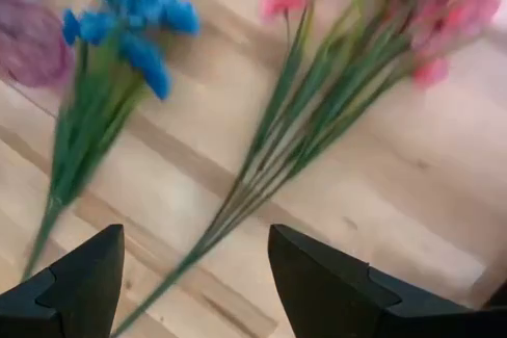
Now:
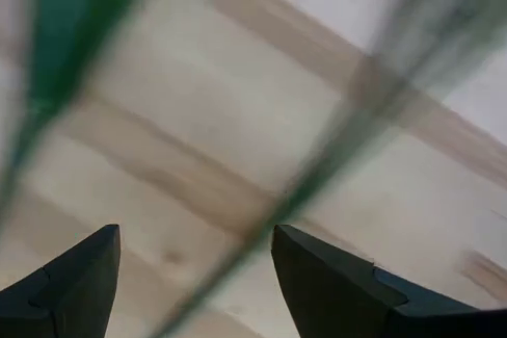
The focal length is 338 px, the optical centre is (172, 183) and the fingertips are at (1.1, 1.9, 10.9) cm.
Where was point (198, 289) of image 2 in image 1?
[141, 304]
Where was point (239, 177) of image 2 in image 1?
[165, 243]
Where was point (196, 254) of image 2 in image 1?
[140, 284]
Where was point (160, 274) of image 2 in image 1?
[123, 294]
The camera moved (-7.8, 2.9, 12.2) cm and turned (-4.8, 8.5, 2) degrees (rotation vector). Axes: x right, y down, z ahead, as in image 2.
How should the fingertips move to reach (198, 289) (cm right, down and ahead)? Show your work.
Same point in image 1: (141, 304)
Lens distortion: small
With the camera's turn undone = (141, 304) rotated by (4.8, -8.5, -2) degrees = (95, 277)
Disparity in x = 95 − 198 = -103 px
Pixels from centre = 95 − 172 = -77 px
Depth = (focal length × move right − pixels from centre × move ahead) / disparity = (338 × (-7.8) − (-77) × 12.2) / (-103) = (-2636.4 − (-939.4)) / (-103) = -1697 / (-103) = 16.5 cm
Right of the camera = (x − centre x) × depth / focal length = (198 − 172) × 16.5 / 338 = 1.3 cm
Down from the camera = (y − centre y) × depth / focal length = (289 − 183) × 16.5 / 338 = 5.2 cm
Offset = (right, down, depth) − fingertips = (1.3, 5.2, 16.5) − (1.1, 1.9, 10.9) = (0.2, 3.3, 5.6) cm
Between the fingers? no
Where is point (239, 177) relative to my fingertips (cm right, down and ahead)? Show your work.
Same point in image 1: (165, 243)
Lens distortion: small
With the camera's turn undone = (165, 243) rotated by (4.8, -8.5, -2) degrees = (116, 216)
Disparity in x = 116 − 239 = -123 px
Pixels from centre = 116 − 172 = -56 px
Depth = (focal length × move right − pixels from centre × move ahead) / disparity = (338 × (-7.8) − (-56) × 12.2) / (-123) = (-2636.4 − (-683.2)) / (-123) = -1953.2 / (-123) = 15.9 cm
Right of the camera = (x − centre x) × depth / focal length = (239 − 172) × 15.9 / 338 = 3.2 cm
Down from the camera = (y − centre y) × depth / focal length = (177 − 183) × 15.9 / 338 = -0.3 cm
Offset = (right, down, depth) − fingertips = (3.2, -0.3, 15.9) − (1.1, 1.9, 10.9) = (2.1, -2.2, 5.0) cm
Between the fingers? no
